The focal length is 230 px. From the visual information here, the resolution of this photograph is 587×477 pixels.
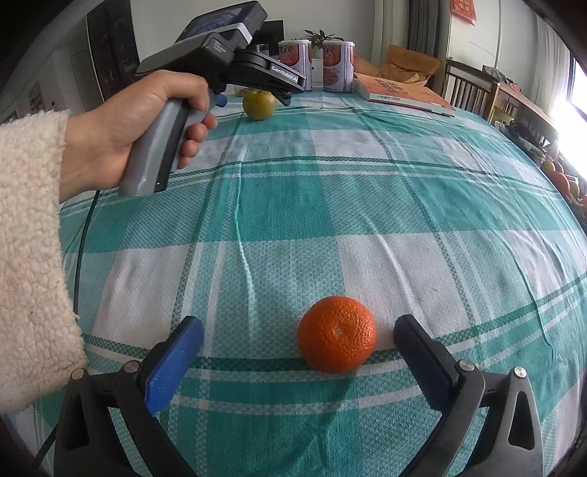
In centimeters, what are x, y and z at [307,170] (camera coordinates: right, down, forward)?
(0.9, -7.3, 19.1)

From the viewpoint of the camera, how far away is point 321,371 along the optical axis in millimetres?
96

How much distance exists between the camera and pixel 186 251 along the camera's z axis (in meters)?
0.14

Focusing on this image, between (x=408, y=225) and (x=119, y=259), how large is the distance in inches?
8.86

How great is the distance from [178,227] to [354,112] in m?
0.30

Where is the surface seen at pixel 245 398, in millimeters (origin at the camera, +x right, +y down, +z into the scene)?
(-24, 68, 88)

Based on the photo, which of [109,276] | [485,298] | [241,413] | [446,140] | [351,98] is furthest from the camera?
[351,98]

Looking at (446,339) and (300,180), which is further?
(300,180)

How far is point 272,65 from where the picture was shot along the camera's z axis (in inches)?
5.69

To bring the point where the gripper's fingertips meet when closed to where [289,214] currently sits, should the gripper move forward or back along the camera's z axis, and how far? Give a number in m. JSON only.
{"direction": "forward", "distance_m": 0.029}

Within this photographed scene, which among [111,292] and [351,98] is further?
[351,98]

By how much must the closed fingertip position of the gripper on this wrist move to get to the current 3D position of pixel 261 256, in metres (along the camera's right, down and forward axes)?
(-0.023, -0.034, 0.008)

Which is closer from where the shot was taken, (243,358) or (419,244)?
(243,358)

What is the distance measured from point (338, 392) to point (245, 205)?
141 millimetres

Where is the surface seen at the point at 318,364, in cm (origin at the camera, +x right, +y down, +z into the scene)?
(0.9, 4.6, 8.5)

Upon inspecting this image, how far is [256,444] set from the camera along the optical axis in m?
0.07

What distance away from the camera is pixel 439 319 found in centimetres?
10.7

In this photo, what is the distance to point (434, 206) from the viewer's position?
0.16 metres

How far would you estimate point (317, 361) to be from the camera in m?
0.08

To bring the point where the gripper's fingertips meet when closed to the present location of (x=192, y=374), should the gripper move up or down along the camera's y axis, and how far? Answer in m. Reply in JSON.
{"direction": "down", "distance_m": 0.025}

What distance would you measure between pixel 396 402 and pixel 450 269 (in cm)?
9.2

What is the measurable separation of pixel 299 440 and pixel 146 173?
0.576 feet

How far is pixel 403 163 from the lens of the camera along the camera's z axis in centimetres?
20.1

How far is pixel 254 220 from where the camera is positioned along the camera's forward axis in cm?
15.7

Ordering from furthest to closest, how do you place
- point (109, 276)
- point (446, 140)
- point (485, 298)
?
1. point (446, 140)
2. point (109, 276)
3. point (485, 298)

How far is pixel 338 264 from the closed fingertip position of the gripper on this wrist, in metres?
0.04

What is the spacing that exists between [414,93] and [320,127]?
29.2 centimetres
